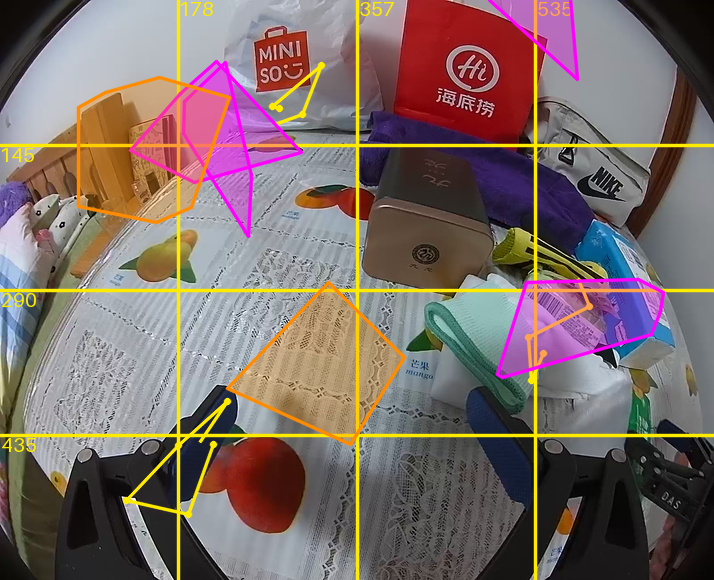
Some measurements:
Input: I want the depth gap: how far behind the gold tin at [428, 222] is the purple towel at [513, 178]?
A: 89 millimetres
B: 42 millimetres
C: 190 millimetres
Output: C
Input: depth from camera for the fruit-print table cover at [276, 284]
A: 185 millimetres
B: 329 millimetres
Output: A
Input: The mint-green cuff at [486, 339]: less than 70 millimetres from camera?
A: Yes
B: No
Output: B
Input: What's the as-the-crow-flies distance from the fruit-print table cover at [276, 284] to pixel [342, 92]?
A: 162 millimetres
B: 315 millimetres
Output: B
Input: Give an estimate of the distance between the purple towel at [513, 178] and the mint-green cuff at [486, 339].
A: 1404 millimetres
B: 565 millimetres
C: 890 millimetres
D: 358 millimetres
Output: D
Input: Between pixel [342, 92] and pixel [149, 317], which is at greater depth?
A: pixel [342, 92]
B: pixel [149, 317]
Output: A
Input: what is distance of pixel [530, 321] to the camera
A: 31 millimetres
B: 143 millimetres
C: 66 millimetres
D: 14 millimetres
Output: B
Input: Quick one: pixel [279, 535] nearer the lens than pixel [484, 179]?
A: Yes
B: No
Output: A
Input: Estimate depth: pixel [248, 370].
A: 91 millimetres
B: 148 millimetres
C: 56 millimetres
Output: B
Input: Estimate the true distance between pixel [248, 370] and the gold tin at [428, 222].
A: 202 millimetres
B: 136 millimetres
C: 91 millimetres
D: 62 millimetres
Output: B
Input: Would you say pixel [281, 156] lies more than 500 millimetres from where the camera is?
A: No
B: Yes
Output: A
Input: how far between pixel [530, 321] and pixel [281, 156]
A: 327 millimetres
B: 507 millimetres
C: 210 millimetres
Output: A
